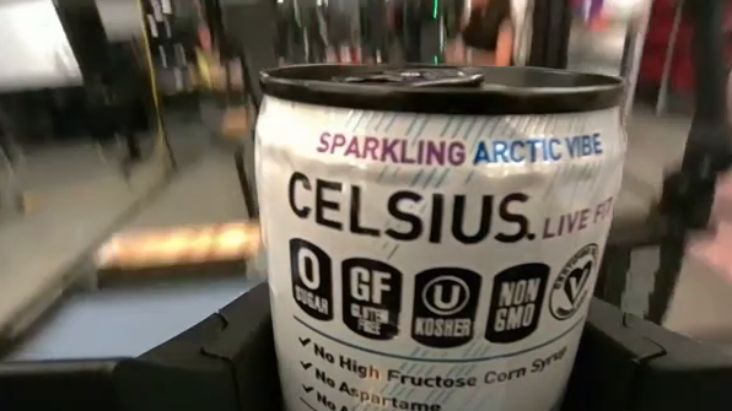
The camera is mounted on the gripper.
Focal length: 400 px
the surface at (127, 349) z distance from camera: 20.2 in.
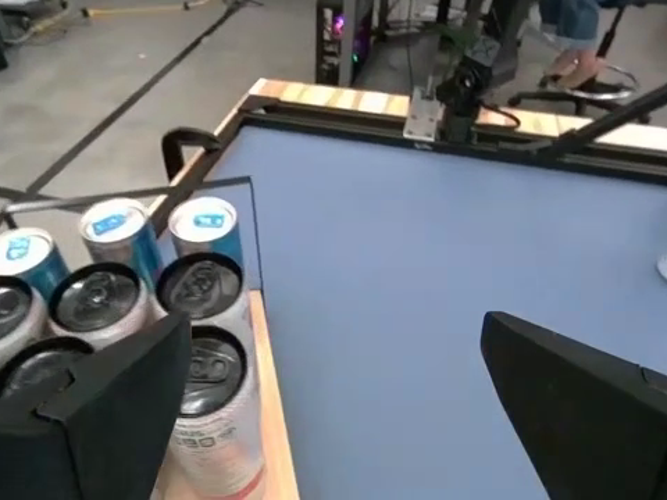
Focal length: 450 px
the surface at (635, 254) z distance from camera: 25.0 in.
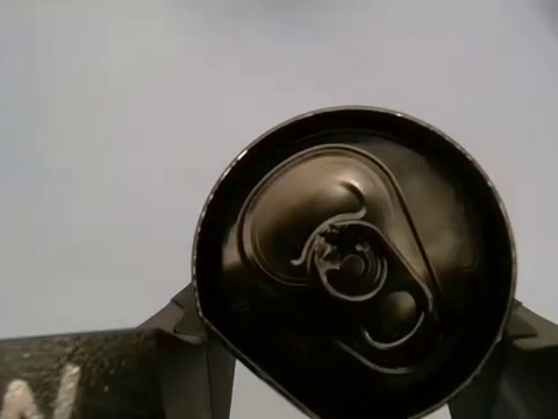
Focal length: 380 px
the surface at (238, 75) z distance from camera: 10.9 in.
